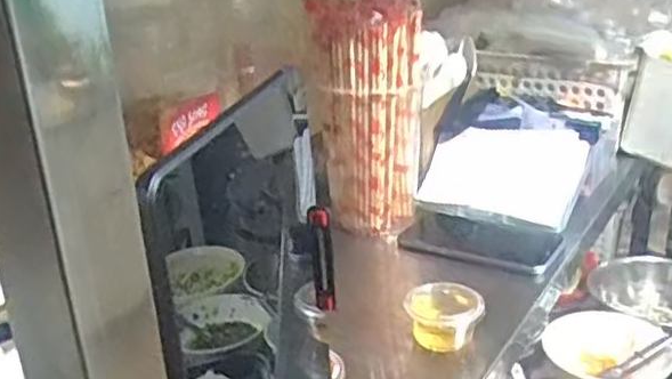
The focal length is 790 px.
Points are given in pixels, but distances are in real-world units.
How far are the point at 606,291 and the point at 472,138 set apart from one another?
0.576 meters

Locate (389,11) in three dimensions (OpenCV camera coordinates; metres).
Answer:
(0.049, -0.160, 0.721)

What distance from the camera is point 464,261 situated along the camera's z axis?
72.4 centimetres

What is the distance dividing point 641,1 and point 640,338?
49.8 cm

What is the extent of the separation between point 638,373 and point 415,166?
1.637 ft

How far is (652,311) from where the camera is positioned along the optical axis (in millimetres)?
1370

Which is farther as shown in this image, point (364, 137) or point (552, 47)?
point (552, 47)

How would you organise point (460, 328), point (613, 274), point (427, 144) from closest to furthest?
point (460, 328) → point (427, 144) → point (613, 274)

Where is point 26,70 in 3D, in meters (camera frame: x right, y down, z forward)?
(-0.076, -0.029, 0.198)

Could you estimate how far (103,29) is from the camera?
0.216 metres

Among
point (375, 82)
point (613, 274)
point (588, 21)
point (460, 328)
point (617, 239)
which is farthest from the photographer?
point (617, 239)

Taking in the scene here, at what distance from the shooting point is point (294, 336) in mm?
621

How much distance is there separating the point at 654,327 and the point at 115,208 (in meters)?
1.105

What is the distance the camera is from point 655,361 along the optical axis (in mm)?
1090

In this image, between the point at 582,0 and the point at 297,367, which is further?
the point at 582,0

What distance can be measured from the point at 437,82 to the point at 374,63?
0.235m

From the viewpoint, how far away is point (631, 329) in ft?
3.869

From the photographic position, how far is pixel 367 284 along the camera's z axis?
0.805 m

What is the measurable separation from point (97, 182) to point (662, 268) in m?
1.291

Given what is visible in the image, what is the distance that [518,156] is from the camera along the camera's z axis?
896 millimetres

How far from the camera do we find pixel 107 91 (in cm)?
21.9

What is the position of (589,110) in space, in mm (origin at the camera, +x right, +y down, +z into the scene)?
(296, -93, 922)

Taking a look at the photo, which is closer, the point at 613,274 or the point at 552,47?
the point at 552,47
